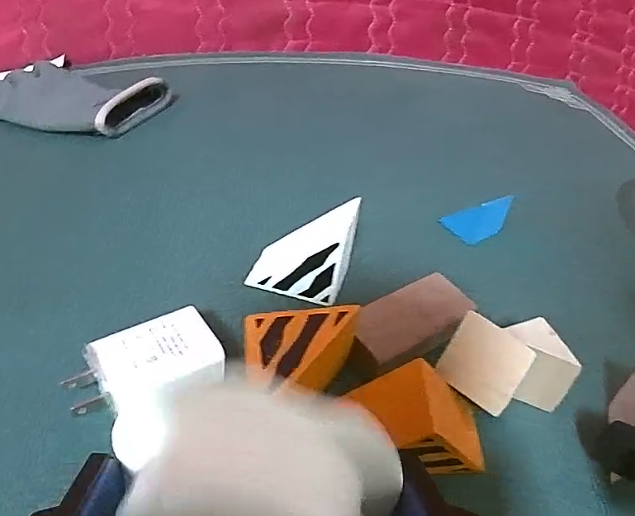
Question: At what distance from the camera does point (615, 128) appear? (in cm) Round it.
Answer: ~50 cm

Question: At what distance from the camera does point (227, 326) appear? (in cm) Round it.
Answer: ~21 cm

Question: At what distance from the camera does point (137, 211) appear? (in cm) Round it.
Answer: ~27 cm

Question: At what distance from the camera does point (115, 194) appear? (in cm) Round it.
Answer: ~29 cm

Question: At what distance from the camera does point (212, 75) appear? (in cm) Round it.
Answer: ~46 cm

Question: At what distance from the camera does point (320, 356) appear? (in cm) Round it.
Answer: ~17 cm

